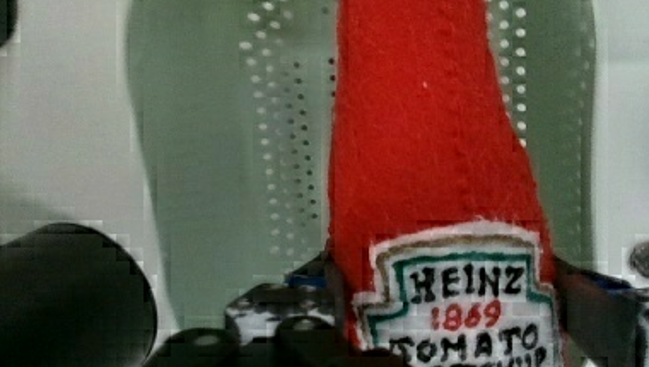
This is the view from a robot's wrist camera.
Find the real distance, not the image one, between the spot at (518, 268) and the spot at (200, 98). (in centimetres) A rough figure will do. Answer: 17 centimetres.
Can you tell me whether the spot at (369, 275) or the spot at (200, 98) is closer to the camera? Answer: The spot at (369, 275).
How far back from the lens is the spot at (518, 268) in centimetres? A rough figure will do. Answer: 14 centimetres.
Give me the depth of the spot at (407, 195). (in centimetres) A rough figure will do. Answer: 14 centimetres.
From where the camera sits, does the spot at (315, 275) lie nearer than the spot at (504, 46)? Yes or no? Answer: Yes.
Distance of the spot at (315, 275) relative to the spot at (504, 46) in centimetres? A rough figure will do. Answer: 17 centimetres.
